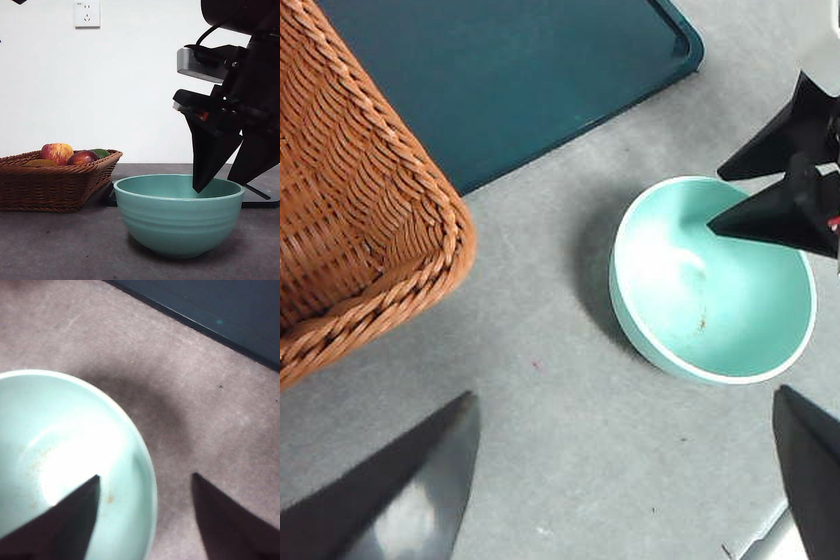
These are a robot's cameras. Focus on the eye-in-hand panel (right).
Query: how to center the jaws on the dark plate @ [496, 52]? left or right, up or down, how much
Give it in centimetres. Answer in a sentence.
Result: Correction is 8.8 cm left and 5.4 cm up.
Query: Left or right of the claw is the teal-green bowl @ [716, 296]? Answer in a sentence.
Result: I'd say right.
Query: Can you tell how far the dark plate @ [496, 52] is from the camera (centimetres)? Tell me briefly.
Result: Somewhere near 40.8 cm.
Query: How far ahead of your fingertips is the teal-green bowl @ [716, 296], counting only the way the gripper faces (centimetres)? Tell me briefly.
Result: The teal-green bowl @ [716, 296]: 25.7 cm.
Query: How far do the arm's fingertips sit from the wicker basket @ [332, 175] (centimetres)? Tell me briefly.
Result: roughly 25.6 cm
